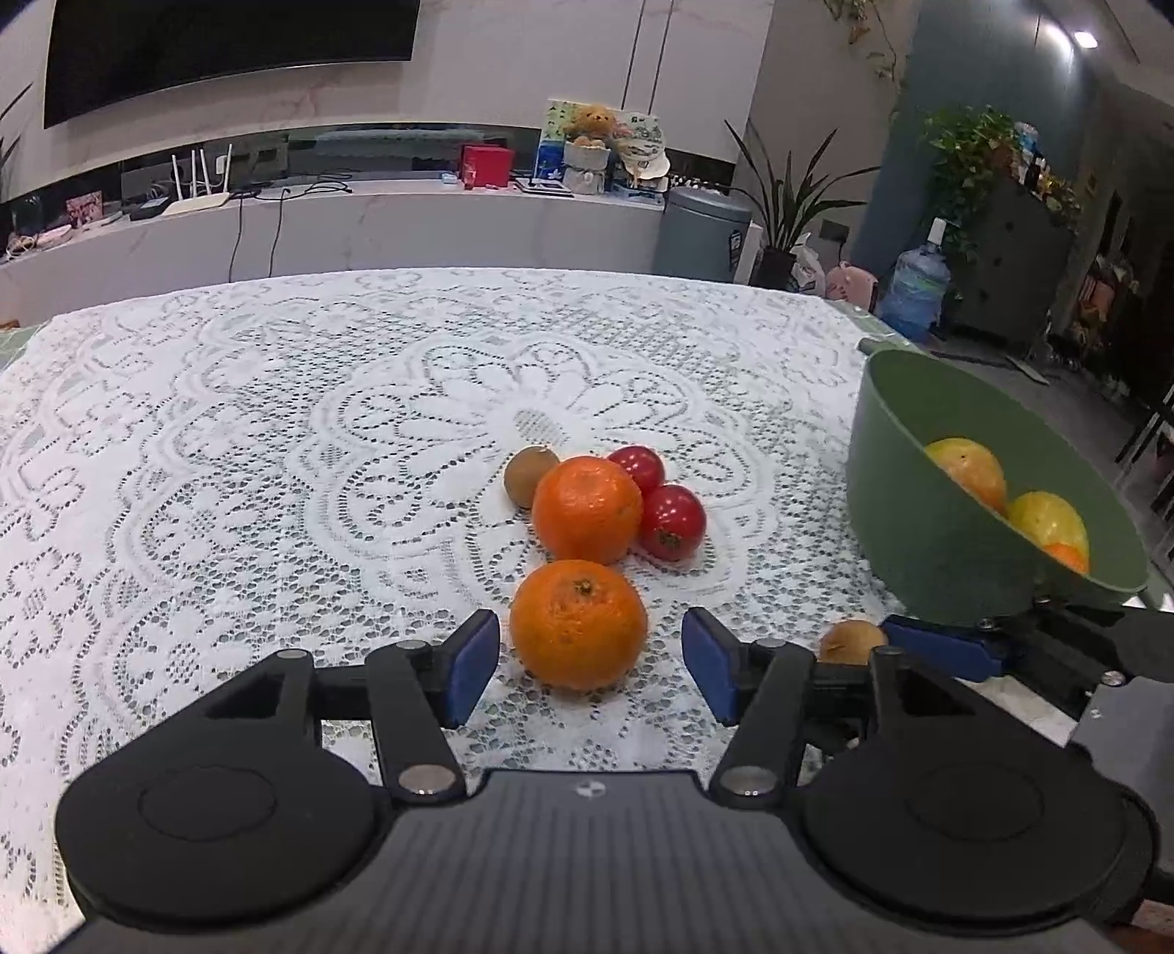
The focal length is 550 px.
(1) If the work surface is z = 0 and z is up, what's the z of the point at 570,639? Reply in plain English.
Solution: Relative to the work surface, the height of the point at 570,639 is 2.8 cm.
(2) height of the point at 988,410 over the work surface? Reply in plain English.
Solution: Measured up from the work surface, the point at 988,410 is at 6.7 cm.
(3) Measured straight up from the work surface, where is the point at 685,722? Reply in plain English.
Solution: Relative to the work surface, the height of the point at 685,722 is 0.0 cm.
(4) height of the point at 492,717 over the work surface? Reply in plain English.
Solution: Measured up from the work surface, the point at 492,717 is at 0.0 cm.
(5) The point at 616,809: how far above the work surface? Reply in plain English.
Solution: Measured up from the work surface, the point at 616,809 is at 10.4 cm.
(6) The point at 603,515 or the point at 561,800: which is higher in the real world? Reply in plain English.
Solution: The one that's higher is the point at 561,800.
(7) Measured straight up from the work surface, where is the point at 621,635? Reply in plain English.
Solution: Relative to the work surface, the height of the point at 621,635 is 2.8 cm.
